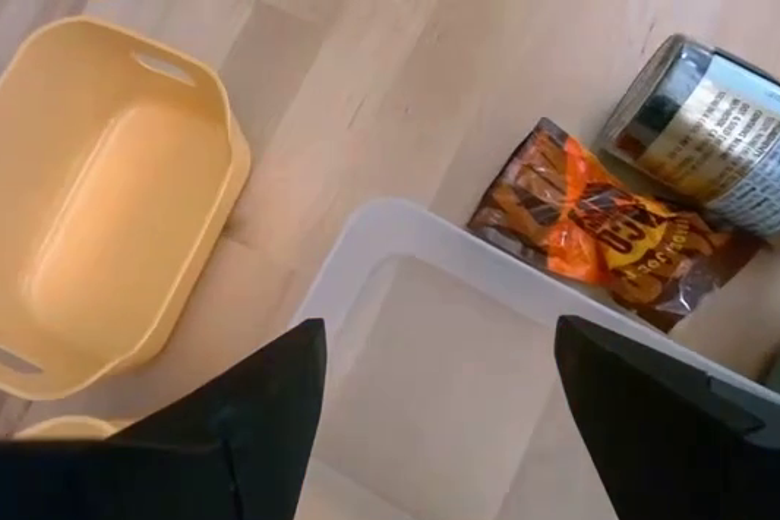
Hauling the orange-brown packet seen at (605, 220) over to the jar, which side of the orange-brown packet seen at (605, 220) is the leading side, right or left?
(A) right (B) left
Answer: (A)
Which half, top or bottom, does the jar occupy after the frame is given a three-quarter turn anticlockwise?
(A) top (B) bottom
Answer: (B)
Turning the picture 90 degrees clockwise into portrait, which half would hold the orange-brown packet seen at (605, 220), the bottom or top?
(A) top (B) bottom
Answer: (B)
